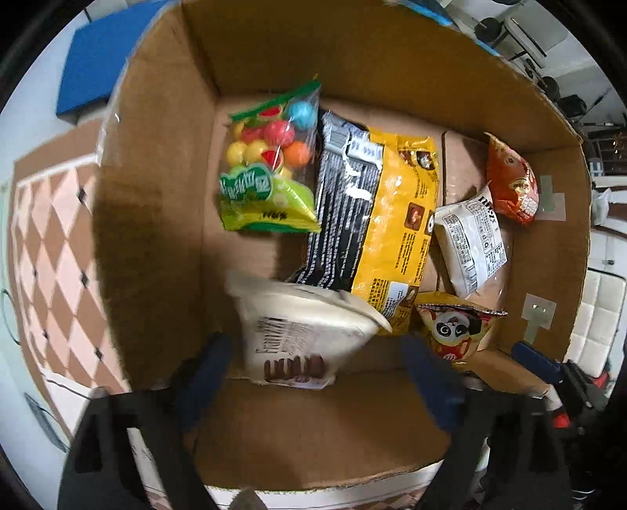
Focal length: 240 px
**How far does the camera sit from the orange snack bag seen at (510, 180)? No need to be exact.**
15 centimeters

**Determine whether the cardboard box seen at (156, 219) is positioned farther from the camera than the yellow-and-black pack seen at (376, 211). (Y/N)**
N

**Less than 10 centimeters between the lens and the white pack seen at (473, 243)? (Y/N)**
N

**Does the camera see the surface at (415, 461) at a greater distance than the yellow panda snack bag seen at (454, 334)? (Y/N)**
N

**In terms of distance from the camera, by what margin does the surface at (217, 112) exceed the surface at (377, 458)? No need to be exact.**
4 centimeters

